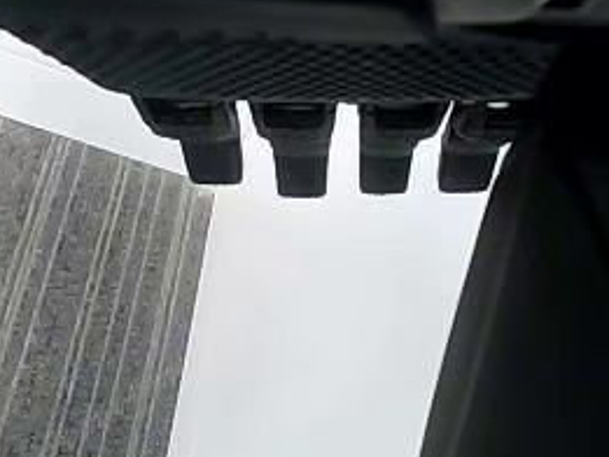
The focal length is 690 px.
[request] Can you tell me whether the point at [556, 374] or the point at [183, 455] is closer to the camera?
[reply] point at [556, 374]
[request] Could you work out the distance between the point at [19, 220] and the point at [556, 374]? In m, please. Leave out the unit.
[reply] 0.667
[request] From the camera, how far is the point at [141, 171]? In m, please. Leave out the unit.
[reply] 0.740
